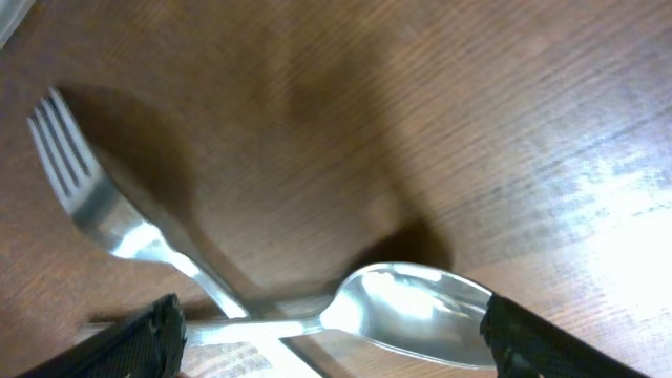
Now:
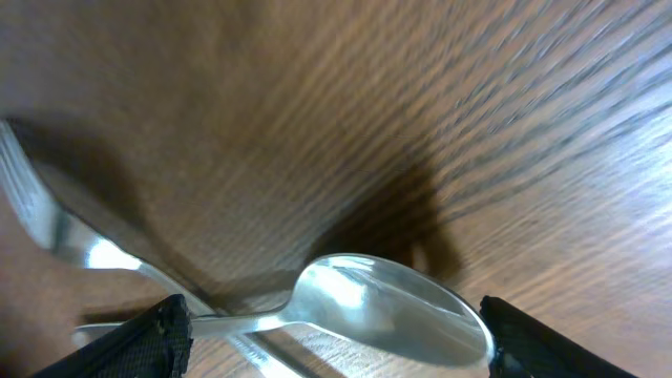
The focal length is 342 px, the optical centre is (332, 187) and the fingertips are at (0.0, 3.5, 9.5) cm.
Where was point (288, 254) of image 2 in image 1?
[333, 262]
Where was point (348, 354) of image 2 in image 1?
[367, 361]
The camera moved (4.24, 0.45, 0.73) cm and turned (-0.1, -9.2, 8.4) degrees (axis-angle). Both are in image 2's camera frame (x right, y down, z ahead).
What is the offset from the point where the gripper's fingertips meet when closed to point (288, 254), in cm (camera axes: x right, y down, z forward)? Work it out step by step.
Same point in image 1: (333, 262)
Lens distortion: small
With the camera's turn undone = (333, 262) rotated by (0.1, 9.2, -8.4) degrees = (399, 258)
Shift in x = 399 - 288 = 111 px
Pixels from centre = 399 - 332 = 67 px
Depth = (focal length × move right - pixels from centre × move ahead) / shift = (342 × 4.24 - 67 × 0.73) / 111 = (1450.08 - 48.91) / 111 = 1401.17 / 111 = 12.6 cm
Right of the camera = (x - centre x) × depth / focal length = (288 - 332) × 12.6 / 342 = -1.6 cm
Down from the camera = (y - centre y) × depth / focal length = (254 - 187) × 12.6 / 342 = 2.5 cm
Offset = (right, down, depth) - fingertips = (-1.6, 2.5, 12.6) - (0.0, 3.5, 9.5) = (-1.6, -1.0, 3.1) cm
Between the fingers? no
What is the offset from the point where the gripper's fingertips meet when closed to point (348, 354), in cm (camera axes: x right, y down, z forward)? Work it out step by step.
Same point in image 1: (367, 361)
Lens distortion: small
With the camera's turn undone = (367, 361) rotated by (0.1, 9.2, -8.4) degrees = (450, 355)
Shift in x = 450 - 348 = 102 px
Pixels from centre = 450 - 332 = 118 px
Depth = (focal length × move right - pixels from centre × move ahead) / shift = (342 × 4.24 - 118 × 0.73) / 102 = (1450.08 - 86.14) / 102 = 1363.94 / 102 = 13.4 cm
Right of the camera = (x - centre x) × depth / focal length = (348 - 332) × 13.4 / 342 = 0.6 cm
Down from the camera = (y - centre y) × depth / focal length = (354 - 187) × 13.4 / 342 = 6.5 cm
Offset = (right, down, depth) - fingertips = (0.6, 6.5, 13.4) - (0.0, 3.5, 9.5) = (0.6, 3.0, 3.9) cm
Between the fingers? no
